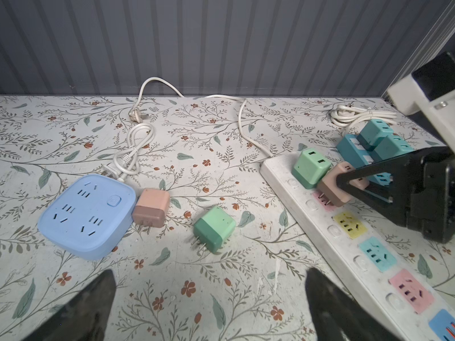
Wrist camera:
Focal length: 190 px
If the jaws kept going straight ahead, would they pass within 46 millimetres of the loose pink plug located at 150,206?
No

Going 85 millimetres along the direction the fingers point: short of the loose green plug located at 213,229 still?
Yes

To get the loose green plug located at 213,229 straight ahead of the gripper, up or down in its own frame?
Down

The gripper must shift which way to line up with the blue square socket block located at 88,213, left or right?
Left

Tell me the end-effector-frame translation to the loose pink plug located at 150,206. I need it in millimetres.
79 millimetres left, 73 millimetres down and 155 millimetres forward

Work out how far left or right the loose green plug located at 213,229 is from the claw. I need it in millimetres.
6 millimetres right

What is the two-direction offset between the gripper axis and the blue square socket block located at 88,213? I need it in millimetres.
154 millimetres left and 69 millimetres down

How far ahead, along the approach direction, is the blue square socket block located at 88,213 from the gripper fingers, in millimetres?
Approx. 137 millimetres

